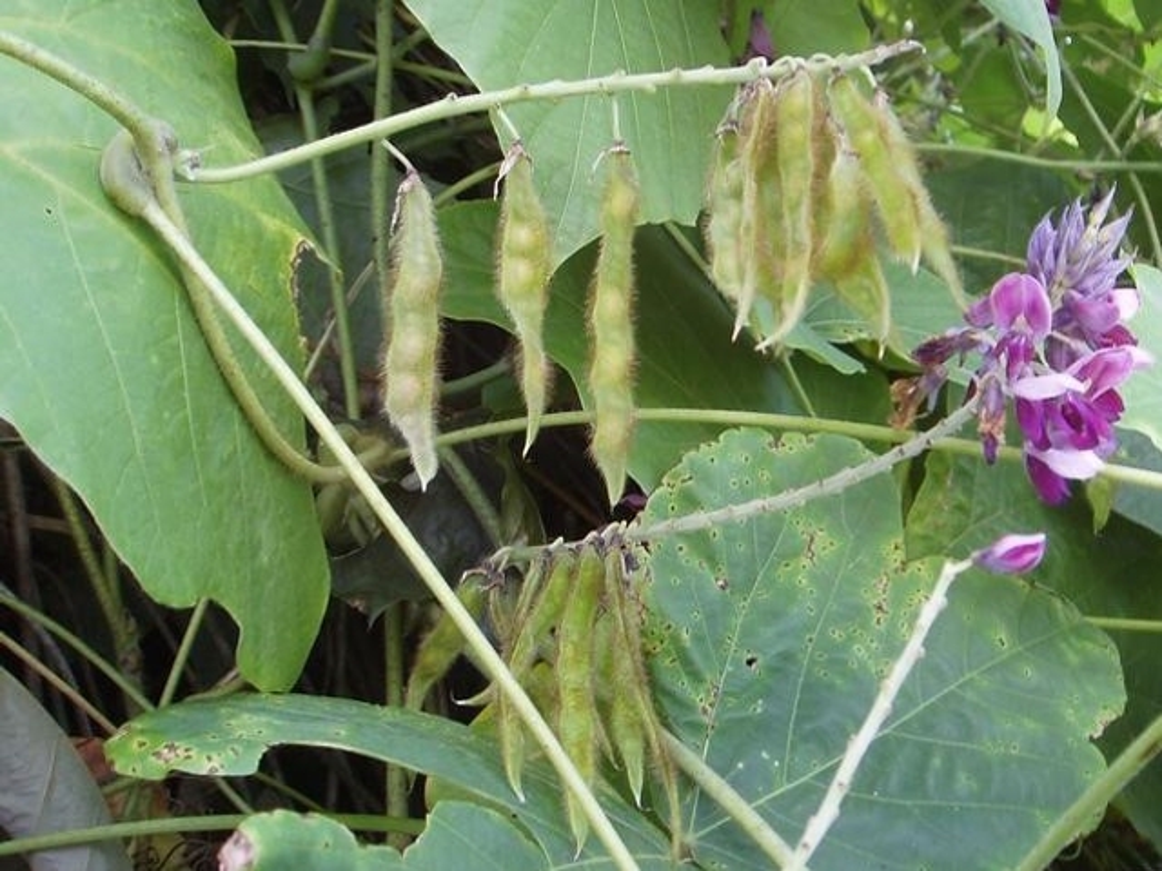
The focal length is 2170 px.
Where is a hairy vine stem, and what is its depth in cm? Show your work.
Location: (547, 89)
Edge pixels: (187, 176), (917, 46)
Span in pixels = sqrt((917 - 187)^2 + (176 - 46)^2) = 741 px
Real span: about 13.3 cm
Depth = focal length * real span / span in pixels = 2170 * 13.3 / 741 = 38.9 cm
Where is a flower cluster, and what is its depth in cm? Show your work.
Location: (1048, 349)
Edge pixels: (1041, 498), (1110, 193)
Span in pixels = sqrt((1110 - 1041)^2 + (498 - 193)^2) = 313 px
Real span: about 6.5 cm
Depth = focal length * real span / span in pixels = 2170 * 6.5 / 313 = 45.1 cm
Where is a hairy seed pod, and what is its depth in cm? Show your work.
Location: (614, 323)
Edge pixels: (610, 501), (618, 146)
Span in pixels = sqrt((618 - 610)^2 + (501 - 146)^2) = 355 px
Real span: about 6.9 cm
Depth = focal length * real span / span in pixels = 2170 * 6.9 / 355 = 42.2 cm
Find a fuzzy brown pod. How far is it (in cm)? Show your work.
Location: (413, 327)
Edge pixels: (413, 171), (423, 487)
Span in pixels = sqrt((423 - 413)^2 + (487 - 171)^2) = 316 px
Real span: about 5.9 cm
Depth = focal length * real span / span in pixels = 2170 * 5.9 / 316 = 40.5 cm
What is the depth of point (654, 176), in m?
0.482
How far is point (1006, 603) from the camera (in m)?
0.486
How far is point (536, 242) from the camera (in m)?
0.406
